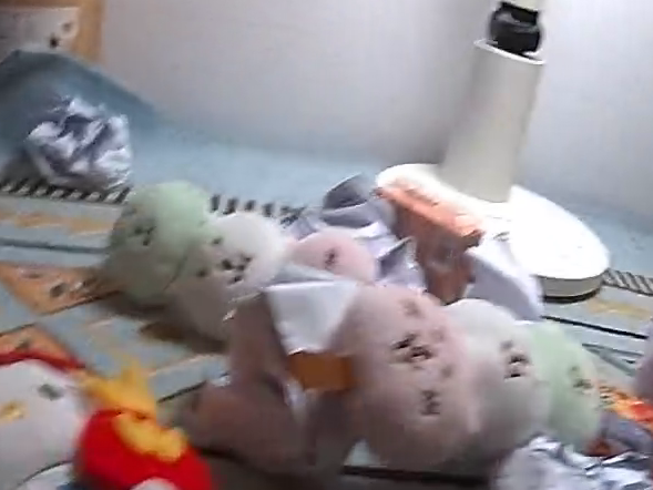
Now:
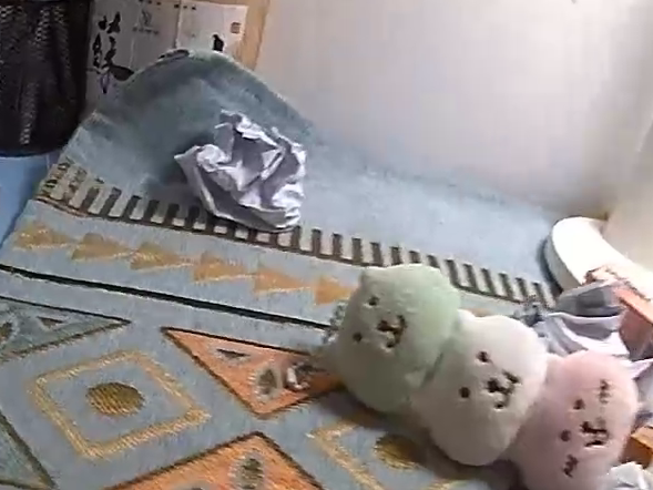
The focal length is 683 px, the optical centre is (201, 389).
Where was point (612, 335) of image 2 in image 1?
[372, 225]
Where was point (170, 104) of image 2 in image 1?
[16, 95]
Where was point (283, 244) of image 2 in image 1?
[109, 200]
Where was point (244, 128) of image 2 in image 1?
[74, 106]
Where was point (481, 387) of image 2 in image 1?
[216, 267]
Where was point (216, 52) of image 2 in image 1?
[50, 48]
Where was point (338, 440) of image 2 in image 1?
[106, 327]
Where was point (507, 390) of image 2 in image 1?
[240, 267]
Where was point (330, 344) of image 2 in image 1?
[105, 255]
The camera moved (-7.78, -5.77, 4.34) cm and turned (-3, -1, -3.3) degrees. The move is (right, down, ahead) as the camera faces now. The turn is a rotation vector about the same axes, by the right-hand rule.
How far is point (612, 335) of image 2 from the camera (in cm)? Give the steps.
Match in image 1: (372, 225)
Lens distortion: too large to triangulate
Depth by eye ≈ 22.6 cm
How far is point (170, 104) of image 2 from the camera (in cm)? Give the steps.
Match in image 1: (16, 95)
Lens distortion: too large to triangulate
Depth by eye ≈ 31.8 cm
